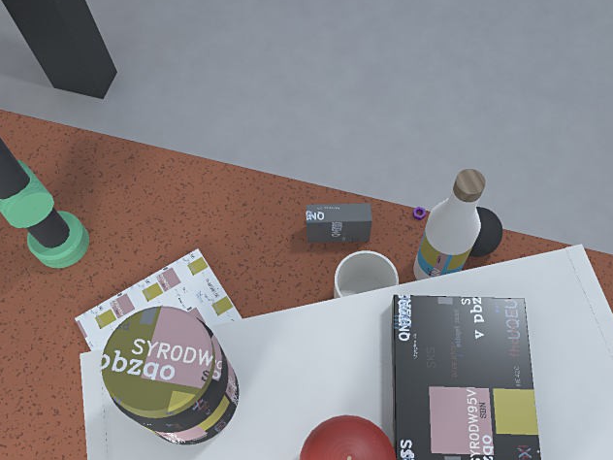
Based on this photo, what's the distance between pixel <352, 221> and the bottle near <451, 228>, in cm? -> 15.7cm
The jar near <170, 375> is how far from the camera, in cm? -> 39.5cm
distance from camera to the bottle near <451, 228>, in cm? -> 70.2cm
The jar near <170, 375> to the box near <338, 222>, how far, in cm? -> 45.8cm
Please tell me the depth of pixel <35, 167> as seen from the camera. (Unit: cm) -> 94.6cm
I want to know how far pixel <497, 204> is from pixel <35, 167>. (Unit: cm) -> 126.6cm
